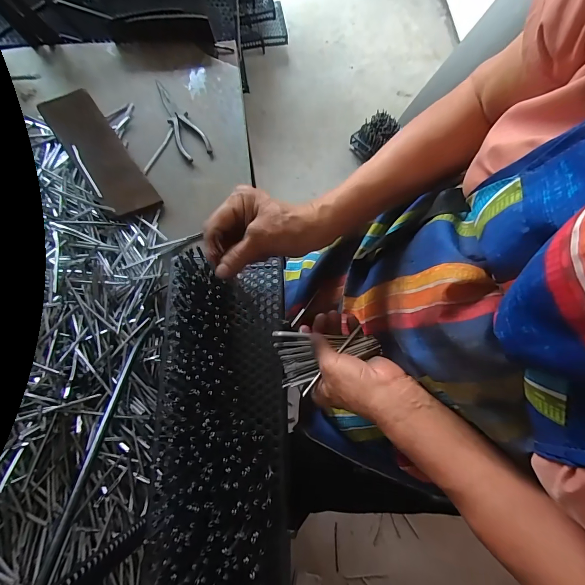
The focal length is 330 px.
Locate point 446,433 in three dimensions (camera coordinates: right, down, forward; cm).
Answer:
(13.0, 11.9, 28.1)

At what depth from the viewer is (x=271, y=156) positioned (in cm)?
113.7

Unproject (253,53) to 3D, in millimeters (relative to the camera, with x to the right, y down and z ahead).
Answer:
(-149, -902, 1255)

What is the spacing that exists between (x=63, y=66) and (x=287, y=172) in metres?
0.661

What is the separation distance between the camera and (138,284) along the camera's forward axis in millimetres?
478

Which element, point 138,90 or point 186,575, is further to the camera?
point 138,90

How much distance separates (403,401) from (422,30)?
156.9 cm

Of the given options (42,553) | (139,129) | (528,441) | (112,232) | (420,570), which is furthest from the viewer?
(420,570)

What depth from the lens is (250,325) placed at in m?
0.399

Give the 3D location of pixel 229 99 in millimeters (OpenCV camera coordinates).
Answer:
(-114, -346, 595)

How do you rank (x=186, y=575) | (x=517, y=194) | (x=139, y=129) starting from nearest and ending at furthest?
1. (x=517, y=194)
2. (x=186, y=575)
3. (x=139, y=129)

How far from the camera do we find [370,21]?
1340 millimetres

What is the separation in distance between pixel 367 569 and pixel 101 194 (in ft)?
3.267

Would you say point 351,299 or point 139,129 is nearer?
point 351,299

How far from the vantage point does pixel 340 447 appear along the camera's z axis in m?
0.438

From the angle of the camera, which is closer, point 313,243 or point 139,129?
point 313,243

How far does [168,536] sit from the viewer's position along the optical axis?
300mm

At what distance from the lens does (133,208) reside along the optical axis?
0.519 meters

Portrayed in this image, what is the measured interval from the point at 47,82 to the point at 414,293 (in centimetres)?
74.6

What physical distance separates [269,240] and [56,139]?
49.0cm

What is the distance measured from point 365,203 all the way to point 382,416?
20.3 centimetres

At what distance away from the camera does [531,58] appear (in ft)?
0.769

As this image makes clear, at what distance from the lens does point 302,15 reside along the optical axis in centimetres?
135.4
